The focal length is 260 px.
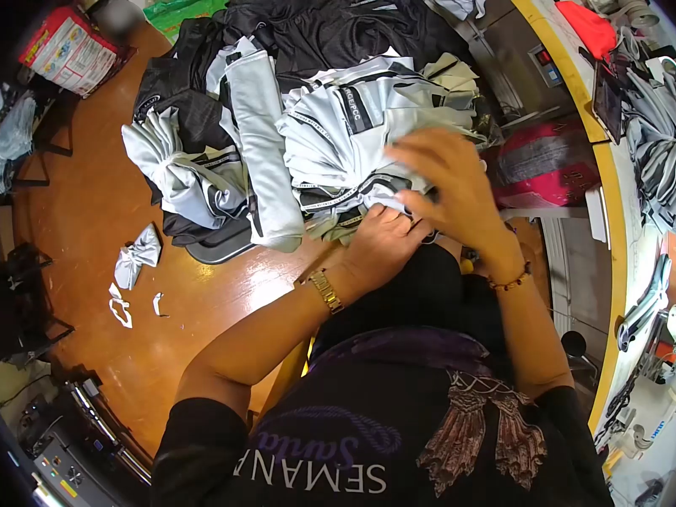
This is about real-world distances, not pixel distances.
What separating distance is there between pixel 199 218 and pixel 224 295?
60.5 cm

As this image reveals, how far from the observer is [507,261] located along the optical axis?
224mm

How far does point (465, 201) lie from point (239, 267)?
0.82m

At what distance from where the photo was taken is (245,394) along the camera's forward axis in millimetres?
255

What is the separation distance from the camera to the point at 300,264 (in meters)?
0.91

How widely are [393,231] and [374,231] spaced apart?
0.02 m

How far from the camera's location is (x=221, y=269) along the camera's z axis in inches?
34.93

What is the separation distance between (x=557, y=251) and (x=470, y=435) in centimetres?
98.5

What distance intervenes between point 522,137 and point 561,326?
86.3 centimetres

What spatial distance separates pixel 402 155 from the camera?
0.770ft

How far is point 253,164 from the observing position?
38.9 cm

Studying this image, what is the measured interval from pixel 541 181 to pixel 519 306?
1.654ft

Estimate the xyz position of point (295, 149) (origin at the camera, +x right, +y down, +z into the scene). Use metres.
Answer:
(-0.062, -0.150, 0.347)

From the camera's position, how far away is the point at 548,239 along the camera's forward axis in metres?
0.79

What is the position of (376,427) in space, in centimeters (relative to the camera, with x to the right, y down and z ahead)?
(2.8, 13.3, 16.5)

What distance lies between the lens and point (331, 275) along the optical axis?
31.2 centimetres

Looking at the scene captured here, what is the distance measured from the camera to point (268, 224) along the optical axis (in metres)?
0.38

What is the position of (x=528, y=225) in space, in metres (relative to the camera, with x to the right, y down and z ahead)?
(0.853, -0.136, 0.932)
